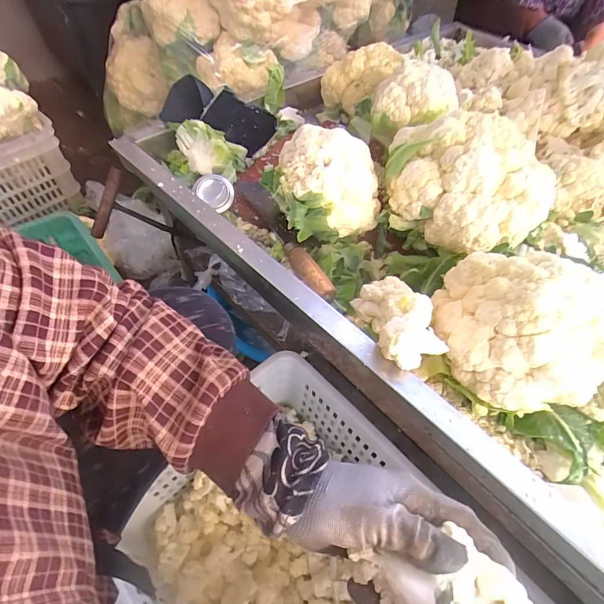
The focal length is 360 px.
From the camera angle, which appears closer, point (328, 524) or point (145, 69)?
point (328, 524)

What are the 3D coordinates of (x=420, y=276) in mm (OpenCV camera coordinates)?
(166, -35, 510)

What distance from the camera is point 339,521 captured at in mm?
223

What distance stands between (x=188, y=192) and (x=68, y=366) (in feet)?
1.119

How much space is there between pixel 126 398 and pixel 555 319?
1.183ft

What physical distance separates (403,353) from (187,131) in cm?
50.9

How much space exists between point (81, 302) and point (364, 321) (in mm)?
321

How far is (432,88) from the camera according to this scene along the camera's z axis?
524 millimetres

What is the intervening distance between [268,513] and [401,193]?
1.310ft

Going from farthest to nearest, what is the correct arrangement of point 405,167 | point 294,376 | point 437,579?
point 294,376 → point 405,167 → point 437,579

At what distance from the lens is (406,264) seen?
523 millimetres

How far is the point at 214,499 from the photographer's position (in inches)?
23.46

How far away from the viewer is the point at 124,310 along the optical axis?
0.288 metres

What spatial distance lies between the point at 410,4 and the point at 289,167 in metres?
0.528

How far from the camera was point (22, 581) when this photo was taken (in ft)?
0.633

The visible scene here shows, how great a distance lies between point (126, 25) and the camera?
106.3cm

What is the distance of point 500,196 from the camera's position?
0.424 meters

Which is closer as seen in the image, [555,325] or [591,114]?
[555,325]

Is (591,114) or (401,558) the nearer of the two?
(401,558)

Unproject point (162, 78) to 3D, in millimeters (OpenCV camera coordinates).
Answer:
(-387, -620, 1010)

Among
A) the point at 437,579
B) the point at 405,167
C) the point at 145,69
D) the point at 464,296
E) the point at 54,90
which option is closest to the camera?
the point at 437,579

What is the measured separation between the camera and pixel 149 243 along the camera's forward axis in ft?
3.163

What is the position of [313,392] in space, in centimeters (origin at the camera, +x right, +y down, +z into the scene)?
(2.0, 15.3, 61.7)
